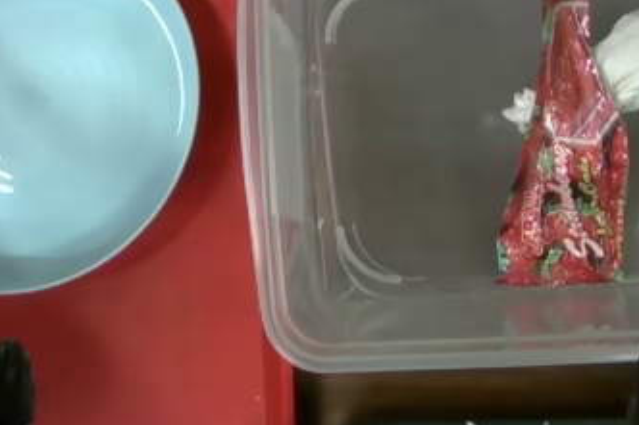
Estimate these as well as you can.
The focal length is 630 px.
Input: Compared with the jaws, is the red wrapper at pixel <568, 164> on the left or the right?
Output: right
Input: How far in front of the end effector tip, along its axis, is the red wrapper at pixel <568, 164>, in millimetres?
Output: approx. 166 millimetres
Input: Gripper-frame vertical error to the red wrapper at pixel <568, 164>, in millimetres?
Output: down 48 millimetres
